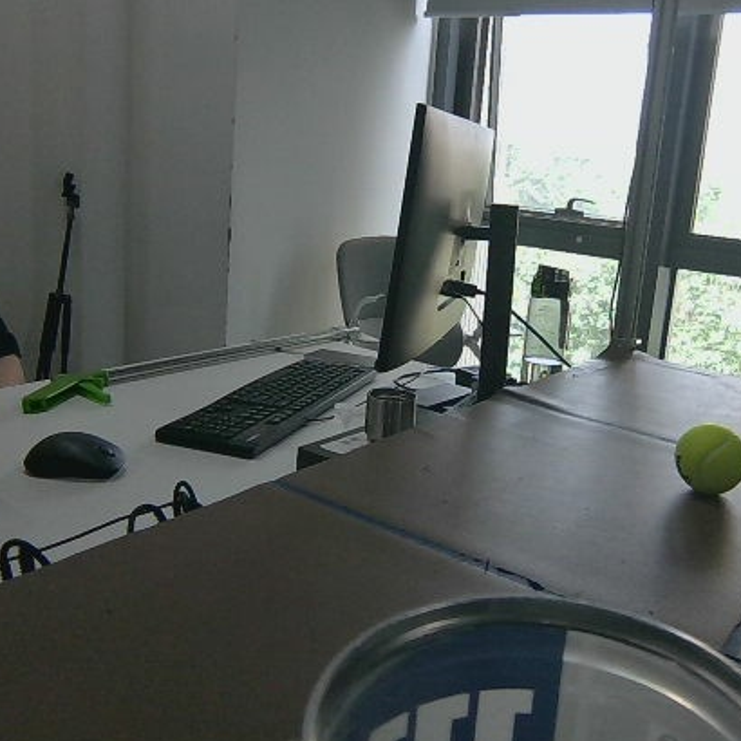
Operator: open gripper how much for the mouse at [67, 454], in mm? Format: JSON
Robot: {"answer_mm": 53}
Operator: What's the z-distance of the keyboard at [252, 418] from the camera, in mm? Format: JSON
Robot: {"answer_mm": 1151}
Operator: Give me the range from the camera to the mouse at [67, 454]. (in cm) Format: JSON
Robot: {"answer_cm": 95.6}
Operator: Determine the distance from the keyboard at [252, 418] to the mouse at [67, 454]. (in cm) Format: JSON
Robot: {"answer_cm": 25.3}
